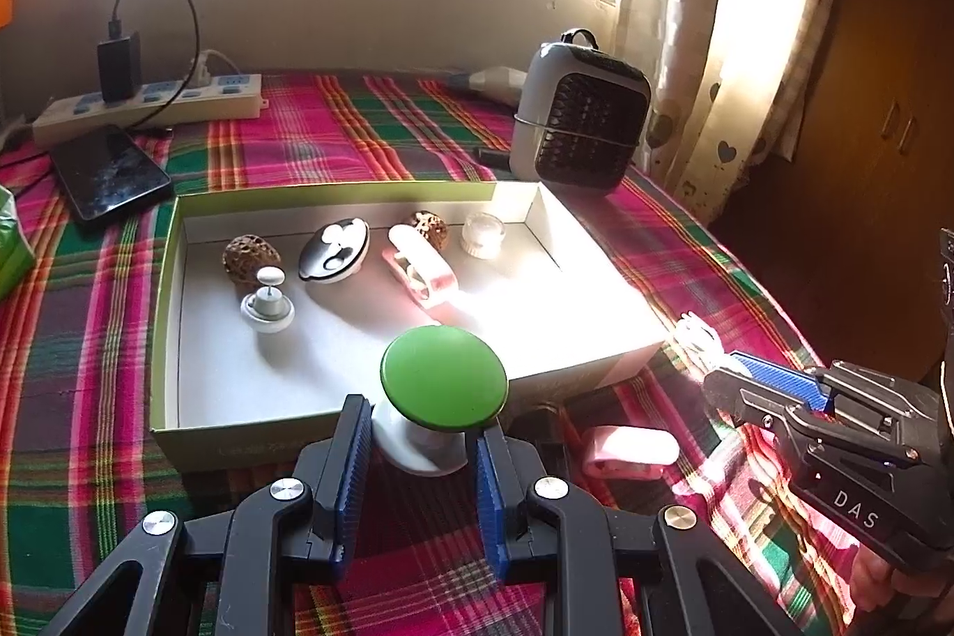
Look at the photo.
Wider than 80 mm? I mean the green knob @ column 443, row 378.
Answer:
no
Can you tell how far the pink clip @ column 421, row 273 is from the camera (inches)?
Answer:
8.7 in
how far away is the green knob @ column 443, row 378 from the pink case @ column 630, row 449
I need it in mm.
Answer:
117 mm
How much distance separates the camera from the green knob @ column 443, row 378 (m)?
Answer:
0.107 m
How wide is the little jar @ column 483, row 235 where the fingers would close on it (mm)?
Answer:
28 mm
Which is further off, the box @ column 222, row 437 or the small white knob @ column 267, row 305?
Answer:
the small white knob
